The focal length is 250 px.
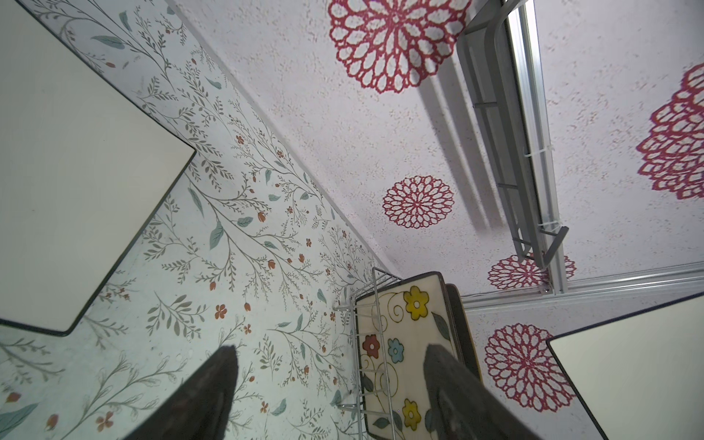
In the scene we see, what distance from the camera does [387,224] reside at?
27.49 inches

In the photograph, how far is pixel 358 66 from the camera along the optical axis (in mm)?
436

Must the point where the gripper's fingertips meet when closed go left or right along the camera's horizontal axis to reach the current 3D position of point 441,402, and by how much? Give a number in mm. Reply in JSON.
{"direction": "right", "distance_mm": 38}

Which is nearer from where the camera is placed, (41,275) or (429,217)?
(41,275)

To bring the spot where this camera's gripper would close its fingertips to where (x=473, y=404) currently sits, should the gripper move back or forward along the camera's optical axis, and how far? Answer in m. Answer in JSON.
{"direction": "back", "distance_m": 0.030}

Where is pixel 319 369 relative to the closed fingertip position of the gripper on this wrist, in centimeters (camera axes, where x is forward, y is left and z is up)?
(32.2, 1.8, -18.8)

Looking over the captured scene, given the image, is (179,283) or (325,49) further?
(325,49)

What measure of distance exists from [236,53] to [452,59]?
377mm

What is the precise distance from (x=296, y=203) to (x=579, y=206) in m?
0.623

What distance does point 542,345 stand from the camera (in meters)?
0.697

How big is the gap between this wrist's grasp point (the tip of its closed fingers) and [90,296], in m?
0.226

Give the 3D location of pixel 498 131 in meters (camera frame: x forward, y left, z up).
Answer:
(0.359, -0.245, 0.119)

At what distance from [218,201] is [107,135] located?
0.432 ft

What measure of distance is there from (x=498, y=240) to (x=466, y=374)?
2.364 feet

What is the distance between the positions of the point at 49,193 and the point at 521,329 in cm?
103.6

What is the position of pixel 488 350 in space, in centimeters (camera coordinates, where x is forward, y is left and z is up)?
(76.2, -48.9, -38.3)

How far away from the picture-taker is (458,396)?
0.232 feet

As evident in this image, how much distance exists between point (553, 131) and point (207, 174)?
23.54 inches

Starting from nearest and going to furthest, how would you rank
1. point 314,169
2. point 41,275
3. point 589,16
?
point 41,275, point 589,16, point 314,169

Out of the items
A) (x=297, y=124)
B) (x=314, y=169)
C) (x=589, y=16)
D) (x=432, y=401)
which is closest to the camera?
(x=432, y=401)

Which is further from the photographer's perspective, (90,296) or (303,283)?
(303,283)

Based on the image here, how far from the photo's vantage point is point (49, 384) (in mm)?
187

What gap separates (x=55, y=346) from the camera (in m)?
0.194

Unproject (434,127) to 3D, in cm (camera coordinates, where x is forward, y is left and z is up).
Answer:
(48.8, -20.4, 16.8)

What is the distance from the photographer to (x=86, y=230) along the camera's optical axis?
0.228m

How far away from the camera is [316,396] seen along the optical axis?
39.3 centimetres

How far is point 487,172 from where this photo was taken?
533mm
